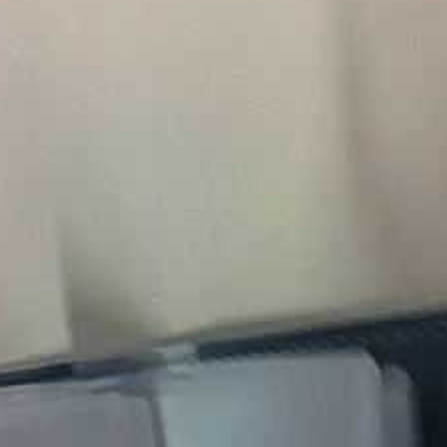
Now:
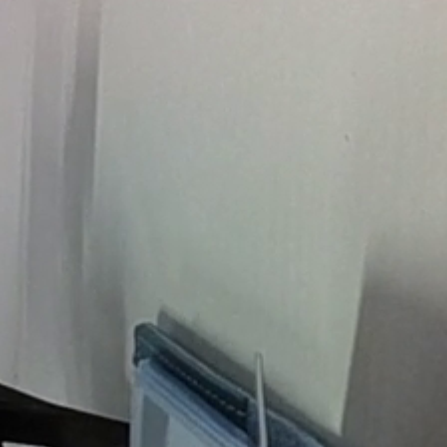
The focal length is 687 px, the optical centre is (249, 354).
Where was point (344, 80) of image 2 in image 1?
[77, 71]
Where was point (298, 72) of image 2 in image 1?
[45, 76]
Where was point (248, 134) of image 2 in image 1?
[13, 133]
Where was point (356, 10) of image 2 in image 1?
[81, 22]
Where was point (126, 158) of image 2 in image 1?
out of view
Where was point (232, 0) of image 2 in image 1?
out of view
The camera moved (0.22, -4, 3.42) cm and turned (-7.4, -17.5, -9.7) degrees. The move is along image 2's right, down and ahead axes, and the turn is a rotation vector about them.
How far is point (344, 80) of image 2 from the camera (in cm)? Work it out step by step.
Same point in image 1: (77, 71)
Lens distortion: too large to triangulate
Estimated depth: about 9.9 cm
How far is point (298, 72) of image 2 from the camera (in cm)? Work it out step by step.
Same point in image 1: (45, 76)
Lens distortion: too large to triangulate
Estimated depth: about 11.0 cm
